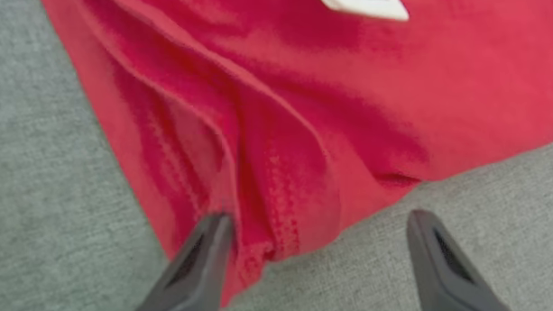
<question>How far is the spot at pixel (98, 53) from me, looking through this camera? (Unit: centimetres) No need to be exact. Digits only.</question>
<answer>12</answer>
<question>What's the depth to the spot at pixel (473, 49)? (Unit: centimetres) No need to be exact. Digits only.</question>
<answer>15</answer>
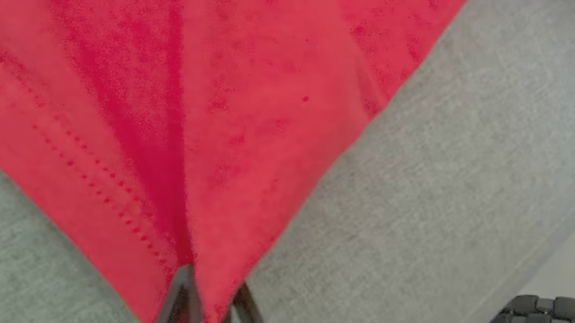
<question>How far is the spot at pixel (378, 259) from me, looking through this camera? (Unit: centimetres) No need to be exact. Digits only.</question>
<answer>13</answer>
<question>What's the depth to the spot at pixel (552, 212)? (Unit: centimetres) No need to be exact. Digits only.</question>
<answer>18</answer>
